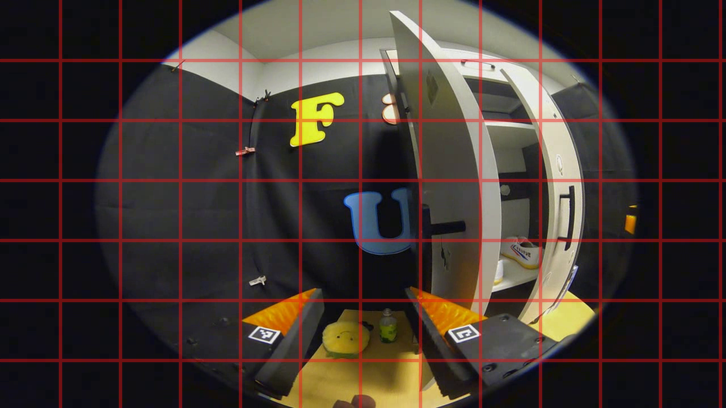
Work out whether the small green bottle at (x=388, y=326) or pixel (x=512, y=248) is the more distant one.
small green bottle at (x=388, y=326)

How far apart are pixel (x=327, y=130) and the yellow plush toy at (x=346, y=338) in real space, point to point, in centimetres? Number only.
94.5

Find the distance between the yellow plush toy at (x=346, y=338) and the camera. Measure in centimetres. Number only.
44.6

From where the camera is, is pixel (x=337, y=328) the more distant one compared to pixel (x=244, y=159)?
nope

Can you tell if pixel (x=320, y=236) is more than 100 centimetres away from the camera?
nope

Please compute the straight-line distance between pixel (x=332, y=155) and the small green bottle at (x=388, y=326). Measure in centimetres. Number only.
79.9

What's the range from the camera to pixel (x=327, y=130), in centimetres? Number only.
74.7

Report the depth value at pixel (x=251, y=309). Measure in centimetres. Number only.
58.0

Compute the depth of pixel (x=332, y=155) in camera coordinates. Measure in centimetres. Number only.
75.0

